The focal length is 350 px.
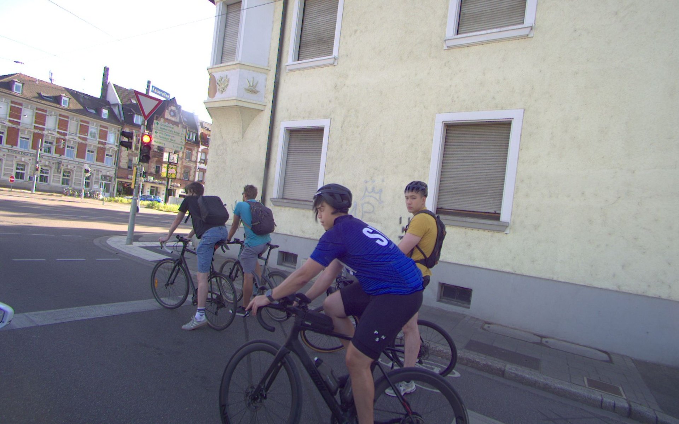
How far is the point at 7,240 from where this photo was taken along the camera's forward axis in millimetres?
8340

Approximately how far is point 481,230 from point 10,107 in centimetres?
5902

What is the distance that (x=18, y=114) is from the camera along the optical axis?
4417cm

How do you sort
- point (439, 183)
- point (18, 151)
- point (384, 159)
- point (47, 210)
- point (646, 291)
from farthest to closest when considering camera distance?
point (18, 151) → point (47, 210) → point (384, 159) → point (439, 183) → point (646, 291)

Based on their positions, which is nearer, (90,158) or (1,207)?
(1,207)

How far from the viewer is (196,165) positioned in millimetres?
66258

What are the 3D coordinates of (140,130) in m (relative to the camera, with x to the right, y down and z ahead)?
(-32.66, -14.32, 56.88)

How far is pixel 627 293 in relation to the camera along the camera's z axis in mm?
5189

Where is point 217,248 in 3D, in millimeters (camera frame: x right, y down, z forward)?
(-1564, 333, 4422)

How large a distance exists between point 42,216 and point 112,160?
46485 millimetres

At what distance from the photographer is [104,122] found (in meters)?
51.8

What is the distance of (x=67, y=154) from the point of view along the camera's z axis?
49.0 metres

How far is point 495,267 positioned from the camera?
6150mm

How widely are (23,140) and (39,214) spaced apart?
137 ft

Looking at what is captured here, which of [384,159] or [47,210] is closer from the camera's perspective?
[384,159]

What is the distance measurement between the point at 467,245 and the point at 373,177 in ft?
7.68

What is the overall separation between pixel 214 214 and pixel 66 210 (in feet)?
66.1

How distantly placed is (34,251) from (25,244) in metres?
0.84

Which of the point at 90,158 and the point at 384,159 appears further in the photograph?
the point at 90,158

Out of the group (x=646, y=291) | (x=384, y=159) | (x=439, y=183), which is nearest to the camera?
(x=646, y=291)

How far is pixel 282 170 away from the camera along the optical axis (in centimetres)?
888

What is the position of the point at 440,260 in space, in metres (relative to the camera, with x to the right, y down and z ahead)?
(0.94, 0.35, 3.28)

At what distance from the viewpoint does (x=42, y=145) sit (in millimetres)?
46538
